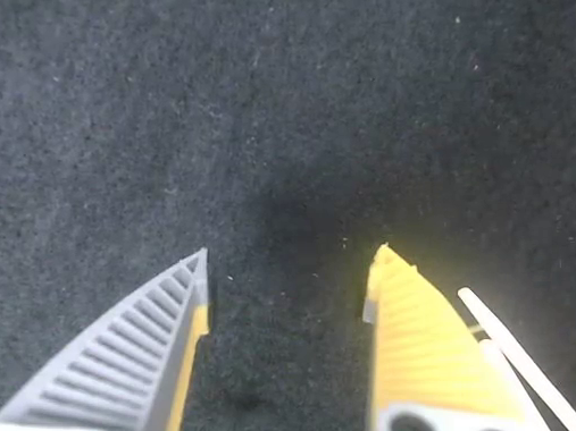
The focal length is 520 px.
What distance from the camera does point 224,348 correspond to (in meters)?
0.16

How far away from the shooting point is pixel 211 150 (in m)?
0.14

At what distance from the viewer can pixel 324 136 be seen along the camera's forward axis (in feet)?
0.46

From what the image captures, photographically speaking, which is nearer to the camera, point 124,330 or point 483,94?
point 124,330

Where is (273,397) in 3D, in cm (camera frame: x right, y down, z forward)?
(-0.5, 5.7, 16.5)

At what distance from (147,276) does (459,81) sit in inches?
3.98

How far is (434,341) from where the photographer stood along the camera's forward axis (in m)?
0.11

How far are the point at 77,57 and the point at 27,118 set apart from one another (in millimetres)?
21

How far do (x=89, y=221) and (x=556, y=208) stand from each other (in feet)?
0.43

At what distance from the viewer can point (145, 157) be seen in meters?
0.14

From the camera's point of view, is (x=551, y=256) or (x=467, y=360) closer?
(x=467, y=360)

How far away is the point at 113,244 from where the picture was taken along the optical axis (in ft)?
0.47

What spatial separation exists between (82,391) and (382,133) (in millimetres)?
96

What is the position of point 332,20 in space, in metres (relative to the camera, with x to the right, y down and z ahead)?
(0.011, -0.049, 0.129)

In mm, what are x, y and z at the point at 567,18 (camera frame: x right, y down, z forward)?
(72, -51, 134)

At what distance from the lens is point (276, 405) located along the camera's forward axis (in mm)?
167

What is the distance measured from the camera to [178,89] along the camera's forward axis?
0.427ft

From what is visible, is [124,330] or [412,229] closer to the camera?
[124,330]

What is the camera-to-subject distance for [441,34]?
0.13 meters

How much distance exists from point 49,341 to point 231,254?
0.06 meters

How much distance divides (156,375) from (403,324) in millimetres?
55
